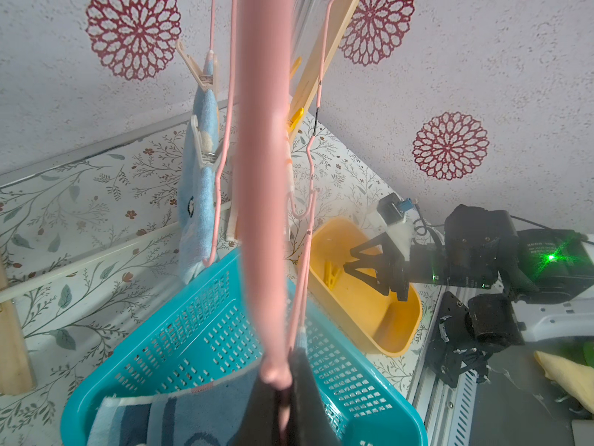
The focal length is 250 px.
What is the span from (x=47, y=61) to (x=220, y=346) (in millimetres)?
477

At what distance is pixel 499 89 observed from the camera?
0.563 metres

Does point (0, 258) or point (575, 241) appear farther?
point (0, 258)

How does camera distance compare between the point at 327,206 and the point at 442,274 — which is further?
the point at 327,206

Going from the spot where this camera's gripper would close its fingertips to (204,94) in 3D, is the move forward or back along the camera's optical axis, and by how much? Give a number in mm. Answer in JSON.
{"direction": "forward", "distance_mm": 195}

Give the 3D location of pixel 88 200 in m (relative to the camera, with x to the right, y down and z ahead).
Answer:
(-0.351, -0.036, 0.409)

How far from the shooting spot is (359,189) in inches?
27.46

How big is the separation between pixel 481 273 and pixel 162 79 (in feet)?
2.185

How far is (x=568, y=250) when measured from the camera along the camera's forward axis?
283 millimetres

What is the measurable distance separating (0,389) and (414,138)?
2.934 ft

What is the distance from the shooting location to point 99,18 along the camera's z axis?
37.4 cm

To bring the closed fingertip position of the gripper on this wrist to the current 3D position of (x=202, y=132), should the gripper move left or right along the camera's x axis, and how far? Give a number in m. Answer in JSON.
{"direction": "left", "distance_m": 0.103}

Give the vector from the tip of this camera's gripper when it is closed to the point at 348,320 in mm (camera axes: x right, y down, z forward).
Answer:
(93, 113, 353)

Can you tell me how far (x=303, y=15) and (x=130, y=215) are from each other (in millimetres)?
658

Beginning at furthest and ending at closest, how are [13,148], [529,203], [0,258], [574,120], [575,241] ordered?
[529,203] > [574,120] > [13,148] > [0,258] > [575,241]

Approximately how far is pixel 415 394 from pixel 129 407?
46.5cm

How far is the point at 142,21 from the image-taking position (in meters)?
0.427

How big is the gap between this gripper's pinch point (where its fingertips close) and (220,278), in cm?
29.0

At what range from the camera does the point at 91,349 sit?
322 millimetres

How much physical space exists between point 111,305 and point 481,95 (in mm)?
828

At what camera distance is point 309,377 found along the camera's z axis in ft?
0.258

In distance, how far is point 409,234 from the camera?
370 millimetres

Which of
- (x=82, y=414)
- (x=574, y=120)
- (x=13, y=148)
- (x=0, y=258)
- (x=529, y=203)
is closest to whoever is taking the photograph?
(x=82, y=414)

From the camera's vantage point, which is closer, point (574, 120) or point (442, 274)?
point (442, 274)

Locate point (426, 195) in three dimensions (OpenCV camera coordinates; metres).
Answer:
(0.393, -0.079, 0.773)

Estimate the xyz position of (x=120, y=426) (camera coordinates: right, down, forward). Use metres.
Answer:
(-0.172, 0.185, 0.238)

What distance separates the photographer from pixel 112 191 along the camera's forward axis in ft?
1.416
